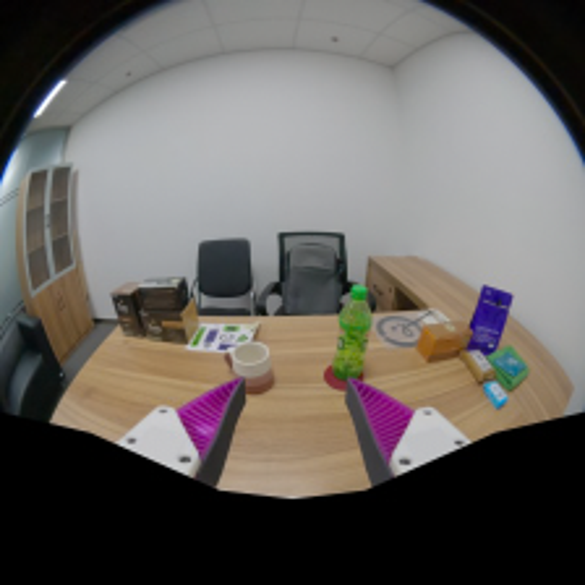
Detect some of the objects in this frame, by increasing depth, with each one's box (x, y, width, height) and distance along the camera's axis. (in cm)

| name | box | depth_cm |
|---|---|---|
| green plastic bottle | [332, 285, 39, 96] | 39.8 |
| orange cardboard box | [418, 321, 55, 39] | 45.7 |
| white mug | [225, 342, 49, 52] | 46.4 |
| red round coaster | [324, 366, 39, 23] | 46.8 |
| dark brown box | [138, 277, 50, 34] | 51.0 |
| dark brown box | [110, 282, 34, 55] | 51.8 |
| dark brown box | [141, 308, 47, 37] | 54.2 |
| wooden cabinet | [366, 259, 60, 52] | 113.2 |
| black office chair | [256, 232, 99, 84] | 126.9 |
| black office chair | [191, 238, 65, 78] | 148.5 |

